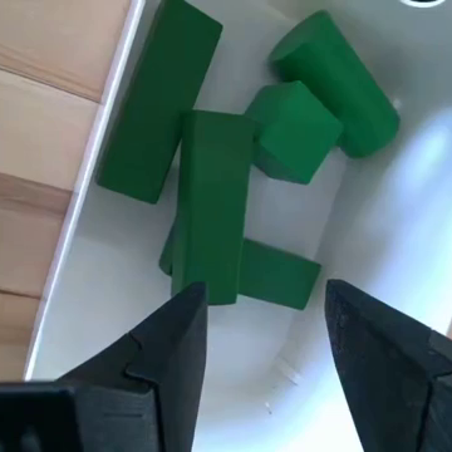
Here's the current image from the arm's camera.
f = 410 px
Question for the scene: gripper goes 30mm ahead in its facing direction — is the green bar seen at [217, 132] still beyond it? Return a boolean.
True
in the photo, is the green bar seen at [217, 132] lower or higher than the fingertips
In the photo, the green bar seen at [217, 132] appears higher than the fingertips.
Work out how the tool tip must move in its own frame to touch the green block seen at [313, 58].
Move the gripper 23mm to the right, 62mm up and 87mm forward.
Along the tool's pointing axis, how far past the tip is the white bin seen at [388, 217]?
That'd be 81mm.
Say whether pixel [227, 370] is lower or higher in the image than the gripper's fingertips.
In the image, pixel [227, 370] appears lower than the gripper's fingertips.
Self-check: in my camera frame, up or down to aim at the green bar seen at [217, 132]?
Move up in the image.
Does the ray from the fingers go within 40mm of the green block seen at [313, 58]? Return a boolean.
False
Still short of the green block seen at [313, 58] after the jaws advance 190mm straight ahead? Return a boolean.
False
